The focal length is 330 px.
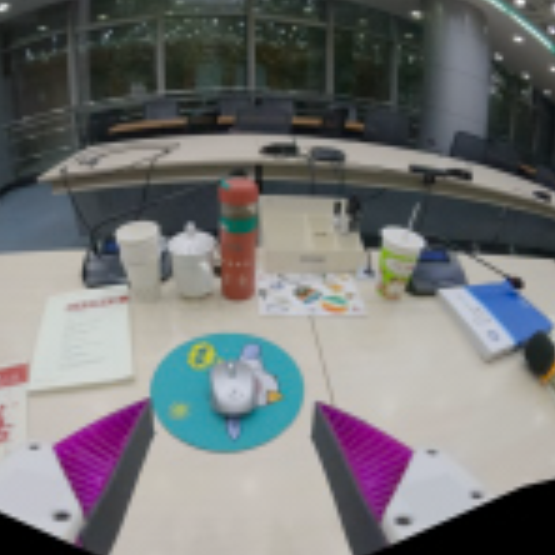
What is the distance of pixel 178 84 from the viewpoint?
4209 millimetres

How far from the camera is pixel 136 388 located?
0.428 meters

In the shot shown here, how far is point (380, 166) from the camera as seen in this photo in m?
1.688

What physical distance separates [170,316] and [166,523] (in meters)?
0.371

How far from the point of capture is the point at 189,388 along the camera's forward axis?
43.9cm

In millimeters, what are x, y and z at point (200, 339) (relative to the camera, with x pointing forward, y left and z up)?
(527, 126, -103)

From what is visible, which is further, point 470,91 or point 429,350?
point 470,91

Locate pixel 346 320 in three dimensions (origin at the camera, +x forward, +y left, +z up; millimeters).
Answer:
(599, -130, -79)

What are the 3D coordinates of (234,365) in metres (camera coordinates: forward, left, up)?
(0.446, 0.058, -0.123)

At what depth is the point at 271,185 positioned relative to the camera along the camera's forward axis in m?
2.014

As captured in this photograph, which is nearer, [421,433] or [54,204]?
[421,433]

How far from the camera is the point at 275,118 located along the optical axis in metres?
2.504

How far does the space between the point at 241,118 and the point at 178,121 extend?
117.1 centimetres

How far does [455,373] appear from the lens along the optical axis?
1.628 feet

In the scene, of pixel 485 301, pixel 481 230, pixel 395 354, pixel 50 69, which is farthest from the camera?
pixel 50 69

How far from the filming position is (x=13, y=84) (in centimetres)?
315.8

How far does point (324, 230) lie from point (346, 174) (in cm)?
108.8

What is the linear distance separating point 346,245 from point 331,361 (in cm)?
31.1

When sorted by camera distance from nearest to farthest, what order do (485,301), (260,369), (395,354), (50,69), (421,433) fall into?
(421,433), (260,369), (395,354), (485,301), (50,69)

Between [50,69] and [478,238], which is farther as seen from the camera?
[50,69]

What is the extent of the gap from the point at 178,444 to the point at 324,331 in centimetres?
31.3

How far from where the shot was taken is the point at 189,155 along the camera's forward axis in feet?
5.541

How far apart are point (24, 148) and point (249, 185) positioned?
5506 mm
